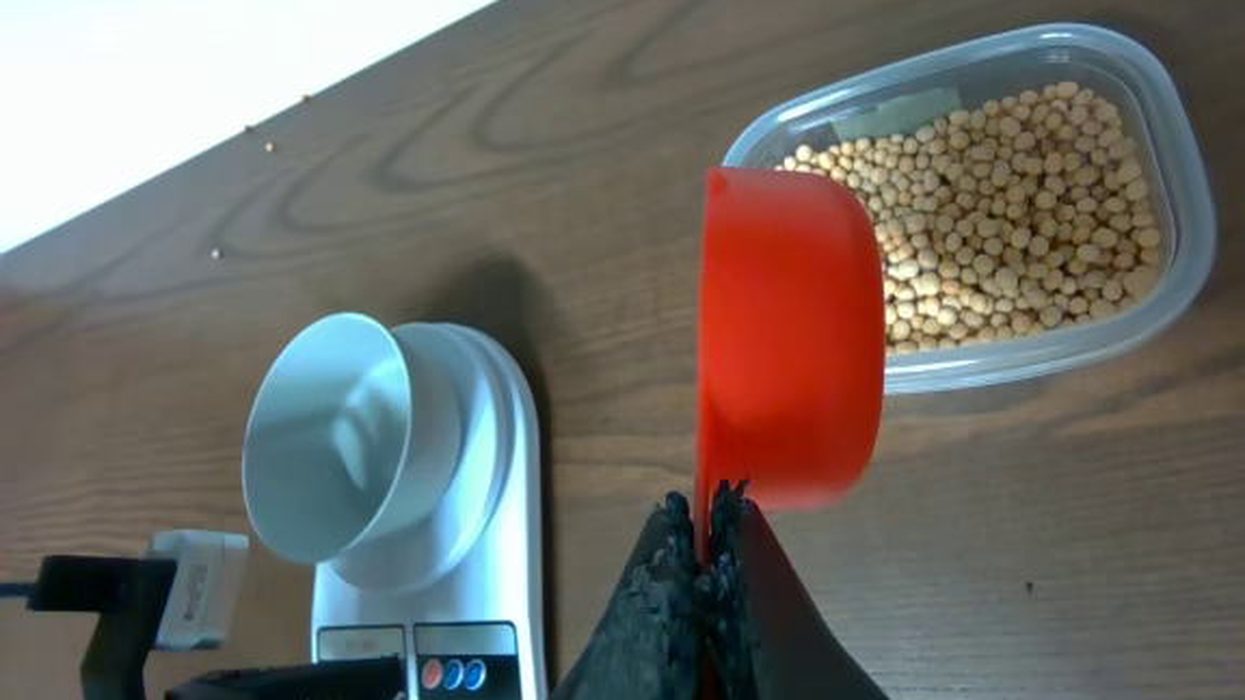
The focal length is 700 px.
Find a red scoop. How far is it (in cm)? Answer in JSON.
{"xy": [794, 338], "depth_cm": 10.2}
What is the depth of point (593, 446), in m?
0.363
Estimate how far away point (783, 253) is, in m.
0.106
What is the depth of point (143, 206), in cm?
65.6
